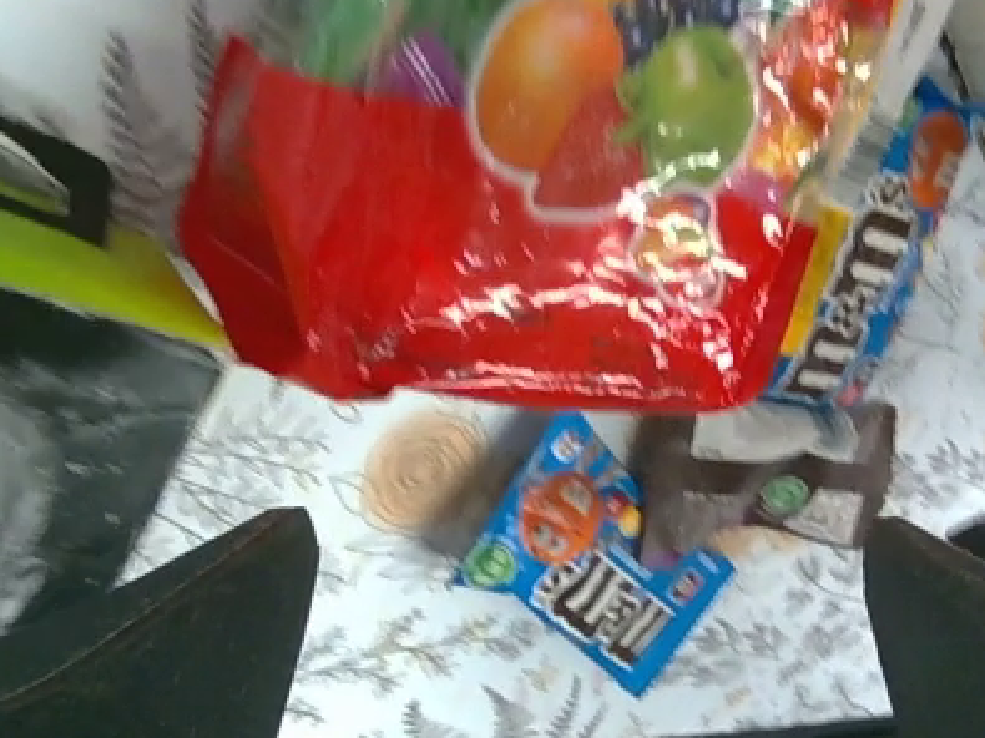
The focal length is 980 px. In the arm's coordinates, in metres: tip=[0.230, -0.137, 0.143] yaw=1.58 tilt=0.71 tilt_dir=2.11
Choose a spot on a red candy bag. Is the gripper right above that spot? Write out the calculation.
Red candy bag: pixel (494, 170)
Where the gripper would land: (399, 373)
Offset right in the image ≈ 0.026 m
Offset up in the image ≈ 0.035 m
Image right, in the arm's axes = (cos(yaw), sin(yaw)) = (cos(1.58), sin(1.58)) = (-0.009, 1.000)
Image up, in the arm's axes = (-sin(yaw), cos(yaw)) = (-1.000, -0.009)
Move = offset right × image right + offset up × image up = 0.026 × (-0.009, 1.000) + 0.035 × (-1.000, -0.009) = (-0.035, 0.026) m
Goal = tip + move = (0.230, -0.137) + (-0.035, 0.026) = (0.195, -0.111) m
Length of the move = √((-0.035)² + 0.026²) = 0.044 m
Lined up (within 0.02 m)? 0.044 ≥ 0.02, so no
